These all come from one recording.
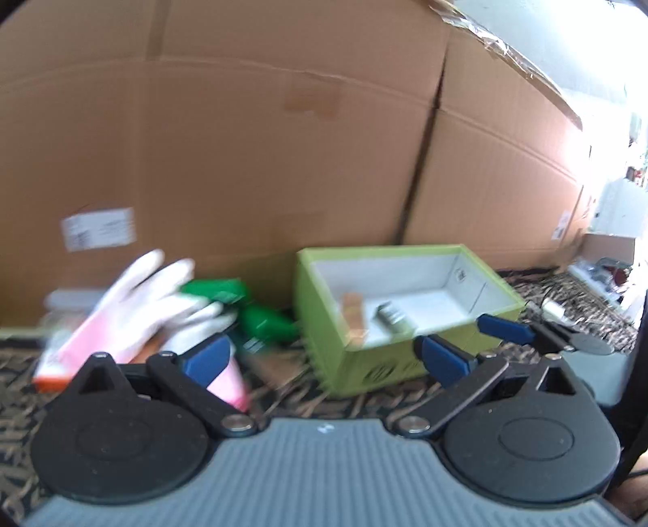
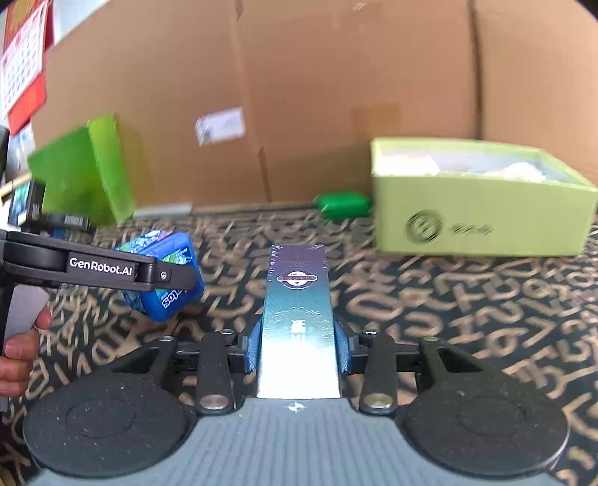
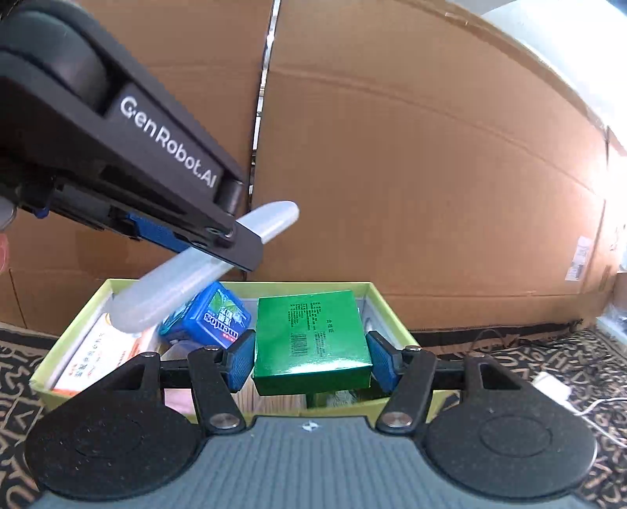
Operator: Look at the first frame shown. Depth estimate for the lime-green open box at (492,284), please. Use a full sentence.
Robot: The lime-green open box at (492,284) appears at a camera distance of 0.392 m.
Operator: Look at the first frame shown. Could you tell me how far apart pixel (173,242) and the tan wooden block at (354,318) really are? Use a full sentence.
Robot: In the real scene, pixel (173,242) and the tan wooden block at (354,318) are separated by 0.237 m, point to point.
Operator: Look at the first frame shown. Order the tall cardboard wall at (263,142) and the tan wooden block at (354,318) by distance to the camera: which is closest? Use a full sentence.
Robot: Of the tall cardboard wall at (263,142) and the tan wooden block at (354,318), the lower depth value goes to the tall cardboard wall.
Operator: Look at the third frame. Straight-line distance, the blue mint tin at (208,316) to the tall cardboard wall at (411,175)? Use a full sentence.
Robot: From the blue mint tin at (208,316) to the tall cardboard wall at (411,175) it is 0.254 m.
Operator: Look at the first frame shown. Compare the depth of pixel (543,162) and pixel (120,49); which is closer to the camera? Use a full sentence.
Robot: Of pixel (120,49) and pixel (543,162), the one nearer the lens is pixel (120,49).
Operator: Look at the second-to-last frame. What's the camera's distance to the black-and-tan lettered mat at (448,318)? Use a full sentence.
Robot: The camera sees the black-and-tan lettered mat at (448,318) at a depth of 0.193 m.
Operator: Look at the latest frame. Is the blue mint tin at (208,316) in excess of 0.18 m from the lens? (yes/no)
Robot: yes
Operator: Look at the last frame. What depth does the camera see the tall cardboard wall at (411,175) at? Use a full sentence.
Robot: The distance from the camera to the tall cardboard wall at (411,175) is 0.303 m.
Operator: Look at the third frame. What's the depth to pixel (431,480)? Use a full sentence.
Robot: Along the camera's viewing axis, pixel (431,480) is 0.039 m out.
